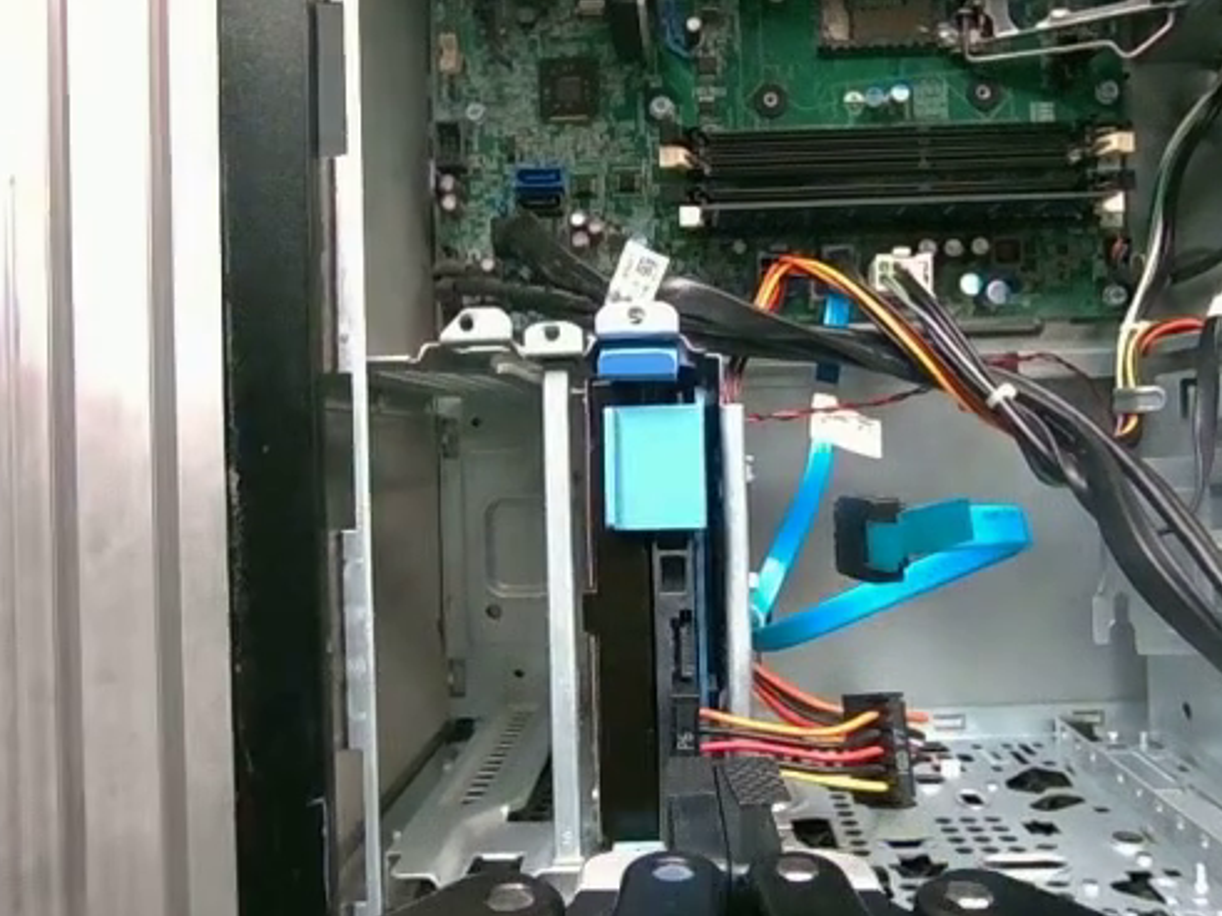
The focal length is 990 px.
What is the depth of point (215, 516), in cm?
37.1
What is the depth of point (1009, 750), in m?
0.340
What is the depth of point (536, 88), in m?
0.351
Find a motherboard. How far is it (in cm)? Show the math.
Pixel: (700, 51)
Edges: (434, 72), (1123, 72)
Span in pixels = 1123 - 434 = 689 px
True span ≈ 24.3 cm
Depth = focal length * true span / span in pixels = 990 * 24.3 / 689 = 34.9 cm
